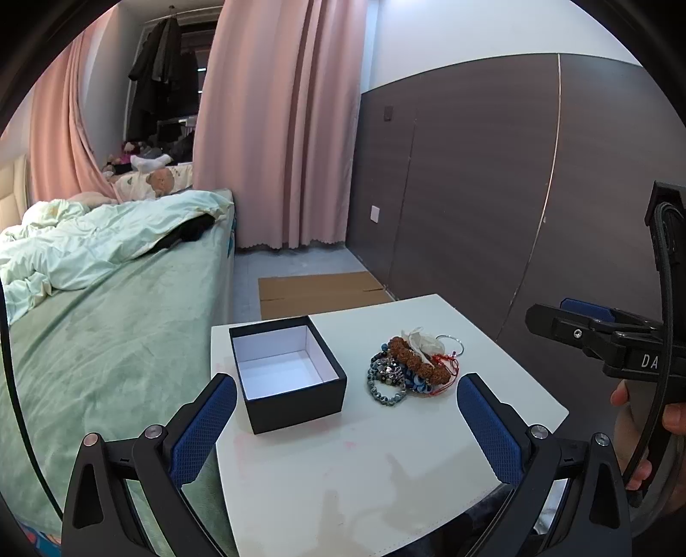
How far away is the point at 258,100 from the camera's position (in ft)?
3.97

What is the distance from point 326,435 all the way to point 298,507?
0.288 feet

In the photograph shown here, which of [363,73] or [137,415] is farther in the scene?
[363,73]

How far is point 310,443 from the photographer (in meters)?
0.24

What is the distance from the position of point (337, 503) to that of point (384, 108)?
65.32 inches

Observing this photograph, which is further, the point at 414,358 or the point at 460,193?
the point at 460,193

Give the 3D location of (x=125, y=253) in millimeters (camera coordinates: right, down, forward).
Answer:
(-595, -119, 525)

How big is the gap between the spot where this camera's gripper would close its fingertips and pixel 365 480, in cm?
16.4

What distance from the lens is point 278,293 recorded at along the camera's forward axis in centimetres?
133.0

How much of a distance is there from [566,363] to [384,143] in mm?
1353

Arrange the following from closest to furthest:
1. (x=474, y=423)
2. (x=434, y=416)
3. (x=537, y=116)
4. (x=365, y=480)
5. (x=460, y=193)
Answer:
1. (x=474, y=423)
2. (x=365, y=480)
3. (x=434, y=416)
4. (x=537, y=116)
5. (x=460, y=193)

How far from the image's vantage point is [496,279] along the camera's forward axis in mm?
758

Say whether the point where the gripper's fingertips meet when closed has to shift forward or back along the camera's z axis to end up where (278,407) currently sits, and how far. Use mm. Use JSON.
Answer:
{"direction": "forward", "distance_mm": 99}

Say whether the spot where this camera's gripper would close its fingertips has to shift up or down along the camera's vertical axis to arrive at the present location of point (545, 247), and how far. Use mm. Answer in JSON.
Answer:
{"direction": "up", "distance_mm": 175}

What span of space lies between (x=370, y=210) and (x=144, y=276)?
51.94 inches

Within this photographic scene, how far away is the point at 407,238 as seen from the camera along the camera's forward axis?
1228 mm

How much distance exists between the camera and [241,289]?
52.24 inches

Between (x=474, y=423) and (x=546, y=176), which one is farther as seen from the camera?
(x=546, y=176)

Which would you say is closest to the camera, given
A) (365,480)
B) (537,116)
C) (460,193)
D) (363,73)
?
(365,480)

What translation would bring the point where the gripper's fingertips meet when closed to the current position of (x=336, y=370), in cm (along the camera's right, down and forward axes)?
(-0.9, 4.2, 14.0)

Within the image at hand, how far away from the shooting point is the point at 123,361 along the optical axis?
27.4 centimetres

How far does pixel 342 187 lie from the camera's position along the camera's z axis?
168.0cm

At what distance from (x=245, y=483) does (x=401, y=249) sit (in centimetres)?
122.3

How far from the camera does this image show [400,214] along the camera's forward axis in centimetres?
125.2

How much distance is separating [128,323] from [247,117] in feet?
4.77

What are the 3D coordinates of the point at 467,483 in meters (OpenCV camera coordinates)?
(0.127, 0.194, 0.203)

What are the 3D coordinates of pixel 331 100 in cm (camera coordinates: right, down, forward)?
(-9.0, -124.8, 133.2)
